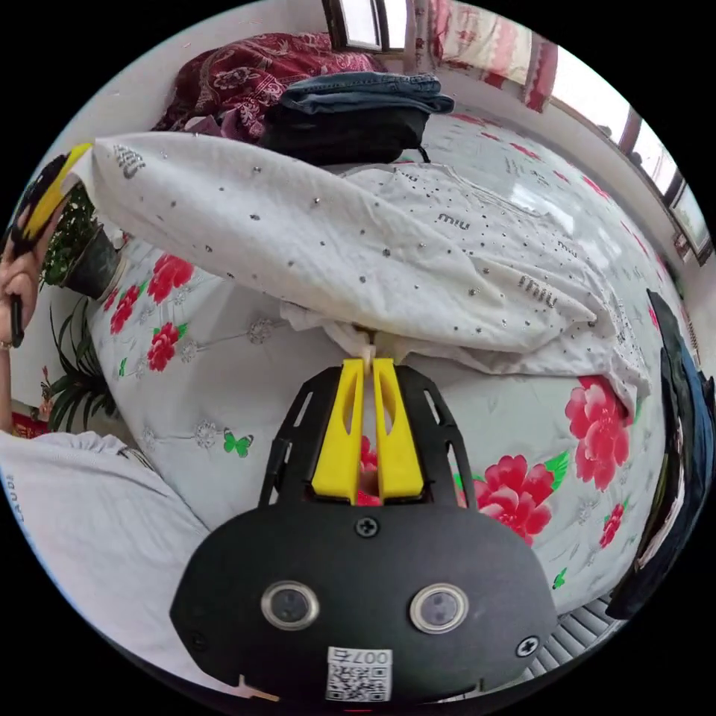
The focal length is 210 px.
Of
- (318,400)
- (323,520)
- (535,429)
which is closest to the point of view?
(323,520)

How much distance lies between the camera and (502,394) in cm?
18.7

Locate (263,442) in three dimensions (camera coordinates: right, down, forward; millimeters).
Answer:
(-94, 79, 193)

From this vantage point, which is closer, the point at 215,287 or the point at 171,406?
the point at 171,406

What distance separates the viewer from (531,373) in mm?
188

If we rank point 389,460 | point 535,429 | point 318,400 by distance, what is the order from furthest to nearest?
point 535,429 > point 318,400 > point 389,460

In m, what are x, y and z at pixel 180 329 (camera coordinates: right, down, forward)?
(-0.261, -0.053, 0.246)

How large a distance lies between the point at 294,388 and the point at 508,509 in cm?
26.1

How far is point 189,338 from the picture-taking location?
0.238m

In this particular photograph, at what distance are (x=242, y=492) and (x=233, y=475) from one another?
0.021 meters

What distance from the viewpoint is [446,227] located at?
25.3 centimetres

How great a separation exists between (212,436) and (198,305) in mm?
192

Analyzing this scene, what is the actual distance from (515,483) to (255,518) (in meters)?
0.241

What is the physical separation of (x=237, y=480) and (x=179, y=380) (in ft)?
0.505

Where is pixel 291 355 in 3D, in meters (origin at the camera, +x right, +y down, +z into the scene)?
(-0.068, -0.010, 0.216)

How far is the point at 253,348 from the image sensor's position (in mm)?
222

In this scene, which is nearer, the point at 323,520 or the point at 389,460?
the point at 323,520

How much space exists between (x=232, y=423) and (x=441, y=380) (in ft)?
0.734

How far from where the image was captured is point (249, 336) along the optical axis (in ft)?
0.745

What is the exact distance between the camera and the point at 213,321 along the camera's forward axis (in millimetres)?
240

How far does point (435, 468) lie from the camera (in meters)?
0.062

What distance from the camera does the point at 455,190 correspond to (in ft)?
0.925
